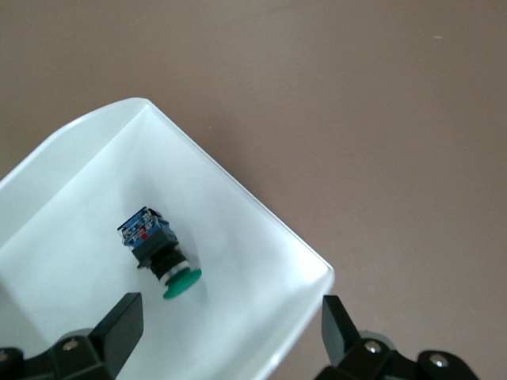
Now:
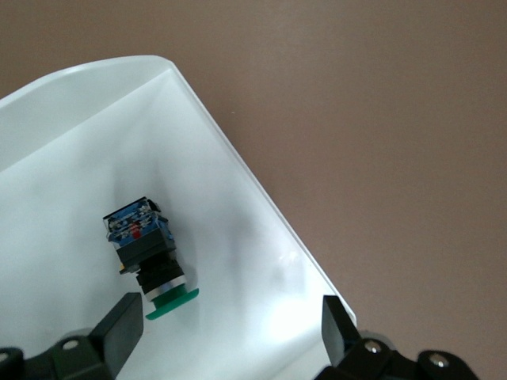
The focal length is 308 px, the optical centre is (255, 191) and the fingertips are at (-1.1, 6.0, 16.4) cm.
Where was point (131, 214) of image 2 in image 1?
[137, 221]
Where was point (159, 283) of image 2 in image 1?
[168, 268]
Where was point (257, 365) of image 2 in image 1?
[262, 322]
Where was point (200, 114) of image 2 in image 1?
[179, 135]
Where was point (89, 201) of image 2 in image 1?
[105, 219]
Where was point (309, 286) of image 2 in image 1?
[300, 259]
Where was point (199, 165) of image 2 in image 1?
[185, 175]
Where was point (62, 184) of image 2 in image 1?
[81, 211]
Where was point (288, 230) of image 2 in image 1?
[275, 219]
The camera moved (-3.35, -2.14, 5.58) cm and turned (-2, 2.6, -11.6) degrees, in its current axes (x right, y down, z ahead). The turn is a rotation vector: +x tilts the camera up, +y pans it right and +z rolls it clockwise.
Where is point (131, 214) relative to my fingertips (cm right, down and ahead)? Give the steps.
Match in image 1: (137, 221)
Lens distortion: small
With the camera's turn undone = (137, 221) rotated by (2, -2.6, 11.6) degrees = (118, 185)
Disparity in y = 185 - 214 = -29 px
Pixels from centre = 185 - 191 = -6 px
Depth = (focal length * move down - pixels from centre * move ahead) / disparity = (308 * (-2.14) - (-6) * 5.58) / (-29) = (-659.12 - (-33.48)) / (-29) = -625.64 / (-29) = 21.6 cm
Right of the camera = (x - centre x) * depth / focal length = (131 - 255) * 21.6 / 308 = -8.7 cm
Down from the camera = (y - centre y) * depth / focal length = (214 - 191) * 21.6 / 308 = 1.6 cm
From the fingertips = (right, down, depth) - fingertips = (-8.7, 1.6, 21.6) - (-1.1, 6.0, 16.4) = (-7.6, -4.4, 5.2) cm
Would the fingertips close on that exact spot? no
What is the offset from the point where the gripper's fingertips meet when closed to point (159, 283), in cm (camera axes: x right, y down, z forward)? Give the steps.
Match in image 1: (168, 268)
Lens distortion: small
With the camera's turn undone = (168, 268) rotated by (2, -2.6, 11.6) degrees = (141, 237)
Disparity in y = 237 - 283 = -46 px
Pixels from centre = 237 - 191 = 46 px
Depth = (focal length * move down - pixels from centre * move ahead) / disparity = (308 * (-2.14) - 46 * 5.58) / (-46) = (-659.12 - 256.68) / (-46) = -915.8 / (-46) = 19.9 cm
Right of the camera = (x - centre x) * depth / focal length = (159 - 255) * 19.9 / 308 = -6.2 cm
Down from the camera = (y - centre y) * depth / focal length = (283 - 191) * 19.9 / 308 = 5.9 cm
From the fingertips = (right, down, depth) - fingertips = (-6.2, 5.9, 19.9) - (-1.1, 6.0, 16.4) = (-5.1, -0.1, 3.5) cm
Would the fingertips close on that exact spot? no
